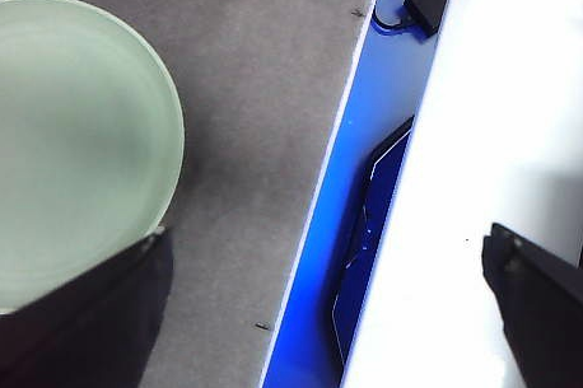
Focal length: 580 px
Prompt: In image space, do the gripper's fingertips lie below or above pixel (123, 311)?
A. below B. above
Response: B

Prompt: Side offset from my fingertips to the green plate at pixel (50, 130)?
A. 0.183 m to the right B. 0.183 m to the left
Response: B

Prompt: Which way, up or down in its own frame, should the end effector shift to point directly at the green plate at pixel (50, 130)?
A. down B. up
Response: A

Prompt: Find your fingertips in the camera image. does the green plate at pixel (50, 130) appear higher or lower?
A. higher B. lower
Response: A

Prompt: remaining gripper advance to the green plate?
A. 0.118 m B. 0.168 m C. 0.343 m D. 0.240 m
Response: D

